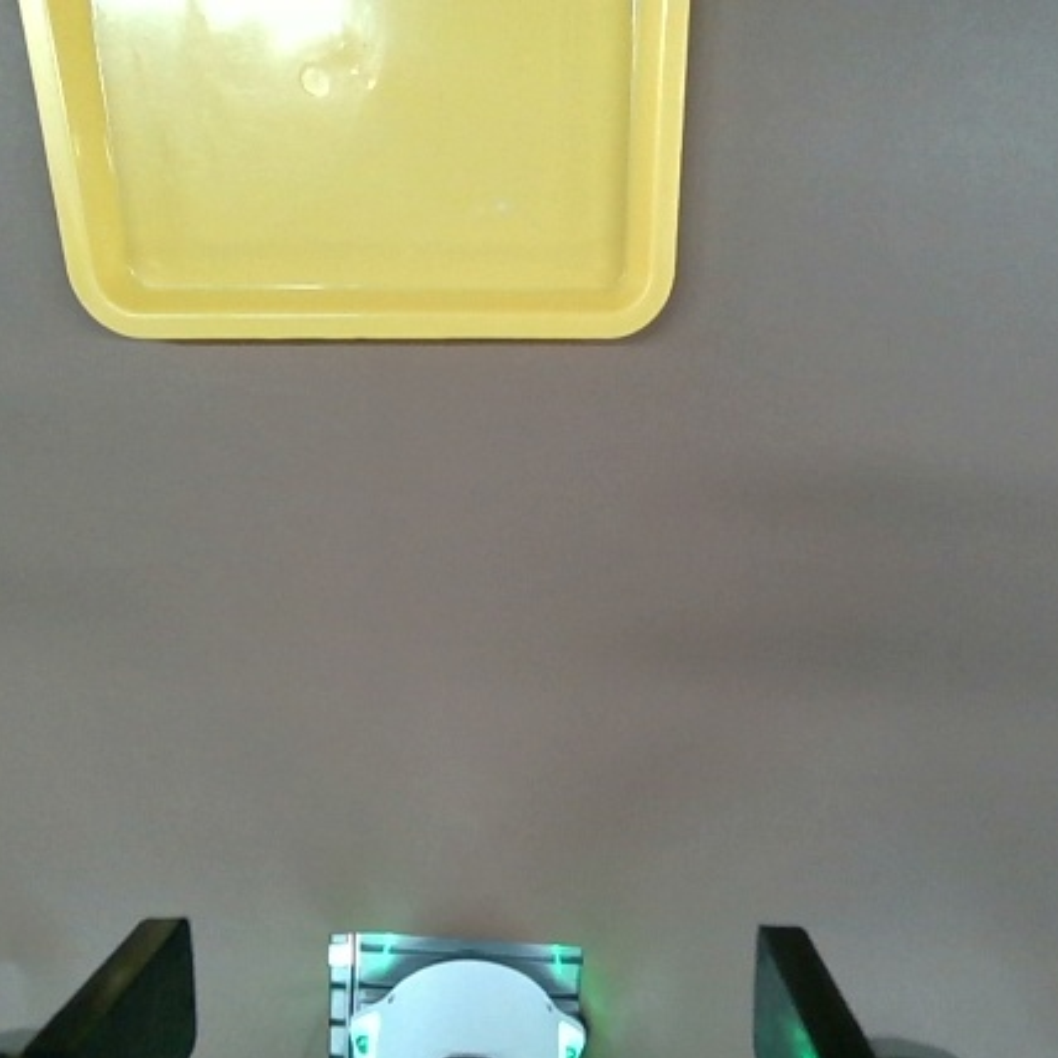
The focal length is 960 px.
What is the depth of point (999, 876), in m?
0.734
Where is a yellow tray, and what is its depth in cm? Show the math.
Position in the image: (367, 317)
Edges: (48, 170), (681, 170)
Span in the image = 681 - 48 = 633 px
True span ~ 33.6 cm
Depth = focal length * true span / span in the image = 960 * 33.6 / 633 = 51.0 cm
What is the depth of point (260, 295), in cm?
55.0
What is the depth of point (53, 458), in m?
0.588
